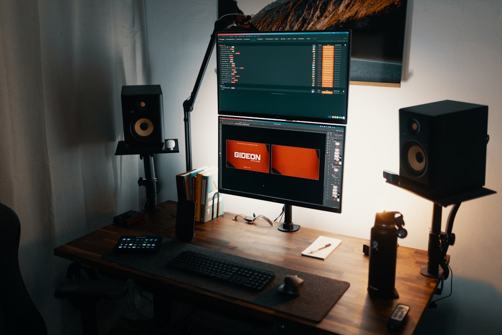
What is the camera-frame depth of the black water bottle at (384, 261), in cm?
144.4
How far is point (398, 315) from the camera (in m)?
1.327
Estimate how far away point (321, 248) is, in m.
1.792
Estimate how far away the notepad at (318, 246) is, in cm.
180.9
